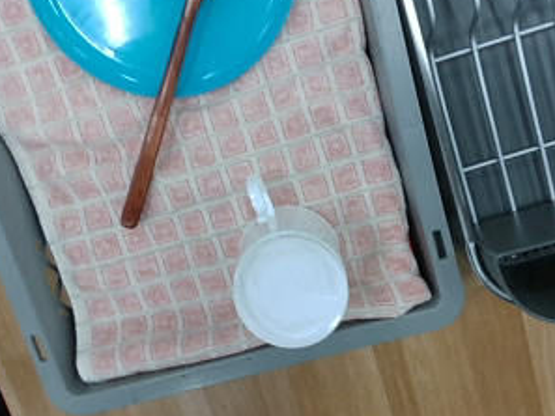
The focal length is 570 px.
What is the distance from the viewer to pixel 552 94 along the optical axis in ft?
1.409

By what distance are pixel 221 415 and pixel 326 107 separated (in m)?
0.315

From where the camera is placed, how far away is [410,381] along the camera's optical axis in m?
0.521

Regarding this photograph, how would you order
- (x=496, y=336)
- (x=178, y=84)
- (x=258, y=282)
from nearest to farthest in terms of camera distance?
(x=258, y=282)
(x=178, y=84)
(x=496, y=336)

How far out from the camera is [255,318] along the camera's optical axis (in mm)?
326

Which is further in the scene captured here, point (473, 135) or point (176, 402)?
point (176, 402)

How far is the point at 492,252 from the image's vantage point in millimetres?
345

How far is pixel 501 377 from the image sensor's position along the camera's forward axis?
51.7 centimetres

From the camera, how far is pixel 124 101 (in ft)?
1.269

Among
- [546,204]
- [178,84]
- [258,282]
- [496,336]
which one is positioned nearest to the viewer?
[258,282]

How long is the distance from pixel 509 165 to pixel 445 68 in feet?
0.293

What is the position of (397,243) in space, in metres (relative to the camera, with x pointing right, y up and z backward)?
(0.080, -0.024, -0.382)

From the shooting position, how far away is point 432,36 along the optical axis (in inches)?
15.78

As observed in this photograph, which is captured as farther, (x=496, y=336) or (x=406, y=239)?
(x=496, y=336)

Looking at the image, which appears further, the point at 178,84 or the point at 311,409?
the point at 311,409

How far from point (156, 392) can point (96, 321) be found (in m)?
0.069

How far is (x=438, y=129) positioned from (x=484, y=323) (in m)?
0.230

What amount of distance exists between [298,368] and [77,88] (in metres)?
0.305

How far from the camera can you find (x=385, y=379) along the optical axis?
52.1cm

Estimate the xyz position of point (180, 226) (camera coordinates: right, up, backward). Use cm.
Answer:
(-6.8, -1.3, -40.2)

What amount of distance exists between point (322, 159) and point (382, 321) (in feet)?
0.383

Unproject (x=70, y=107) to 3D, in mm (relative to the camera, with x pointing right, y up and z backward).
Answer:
(-141, 68, -392)

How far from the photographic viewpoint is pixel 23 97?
0.393 meters
